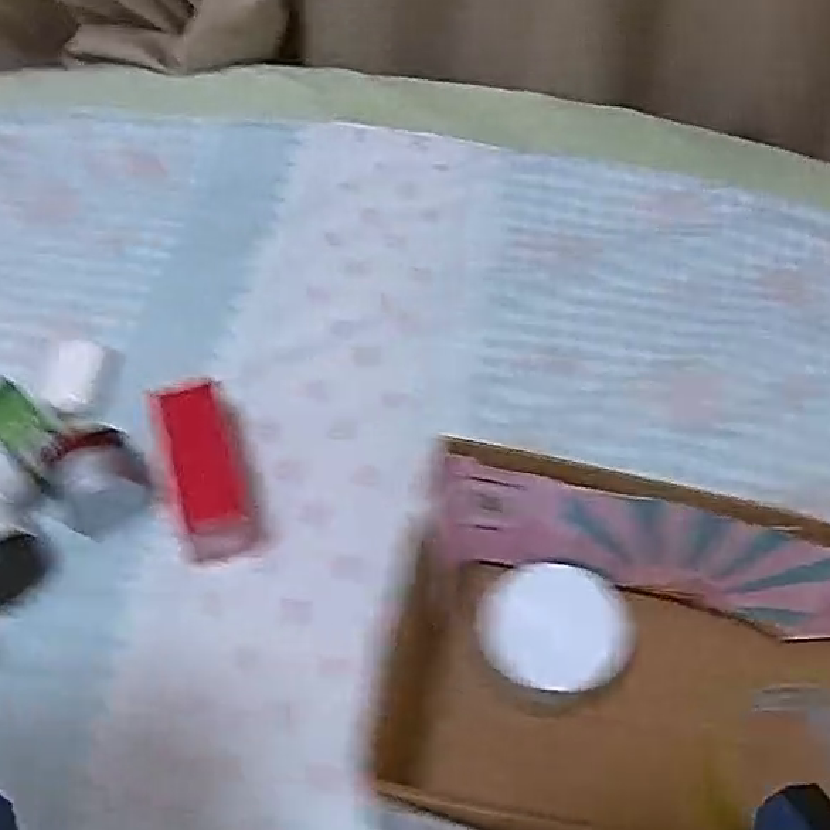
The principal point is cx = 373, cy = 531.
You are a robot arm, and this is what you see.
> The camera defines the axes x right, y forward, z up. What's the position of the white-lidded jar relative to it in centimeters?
(8.6, 41.7, -4.3)
